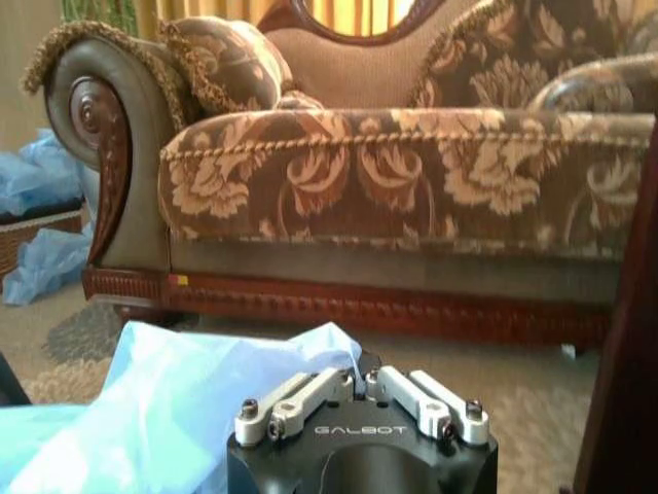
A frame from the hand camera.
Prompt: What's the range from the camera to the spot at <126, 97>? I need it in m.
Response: 0.805m

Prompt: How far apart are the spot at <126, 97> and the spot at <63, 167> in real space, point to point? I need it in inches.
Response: 29.5in

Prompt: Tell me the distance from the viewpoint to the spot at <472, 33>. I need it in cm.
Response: 123.2cm

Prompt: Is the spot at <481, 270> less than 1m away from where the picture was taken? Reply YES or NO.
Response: YES

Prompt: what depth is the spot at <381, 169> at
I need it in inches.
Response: 27.5in

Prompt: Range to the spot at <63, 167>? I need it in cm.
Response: 130.3cm

